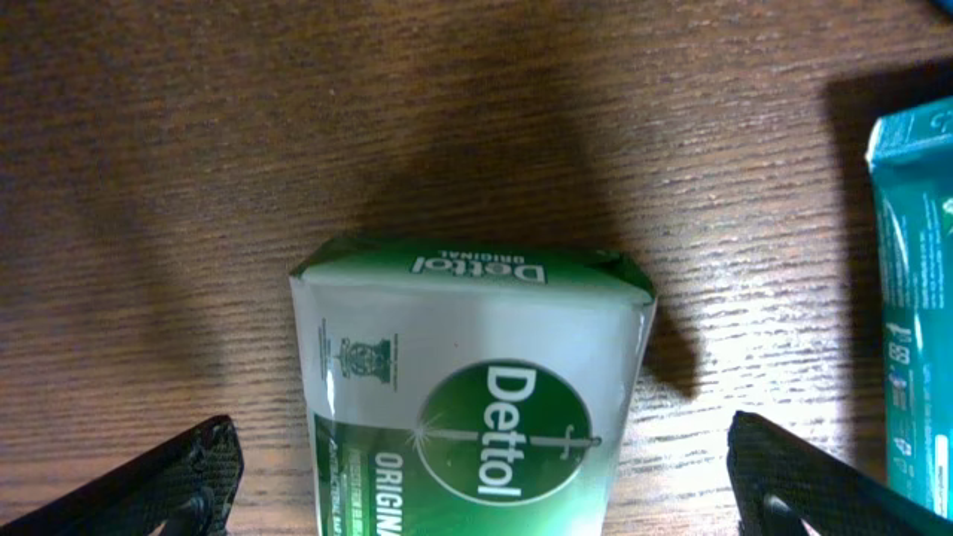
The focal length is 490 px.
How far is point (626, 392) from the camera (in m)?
0.077
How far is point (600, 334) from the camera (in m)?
0.072
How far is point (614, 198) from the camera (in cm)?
9.2
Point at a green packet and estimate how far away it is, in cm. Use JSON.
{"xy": [471, 343], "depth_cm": 7.3}
